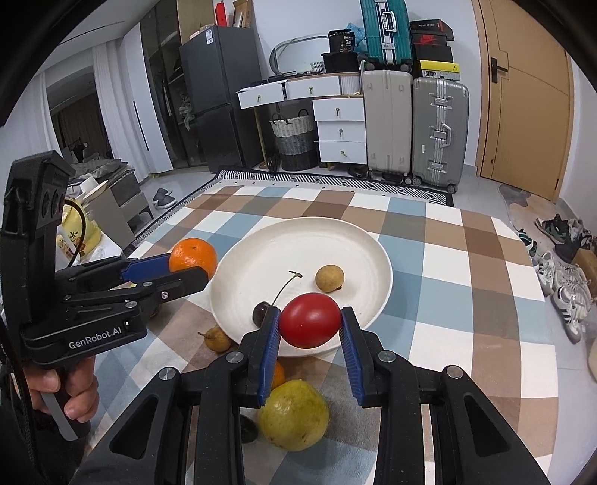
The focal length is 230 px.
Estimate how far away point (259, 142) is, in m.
2.099
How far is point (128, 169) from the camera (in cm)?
141.9
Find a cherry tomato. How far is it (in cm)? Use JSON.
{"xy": [312, 319], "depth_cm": 10.7}
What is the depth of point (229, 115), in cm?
176.2
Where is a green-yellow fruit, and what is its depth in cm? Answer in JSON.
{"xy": [293, 418], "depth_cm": 13.5}
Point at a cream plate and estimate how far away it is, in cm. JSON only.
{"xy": [252, 273], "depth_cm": 31.9}
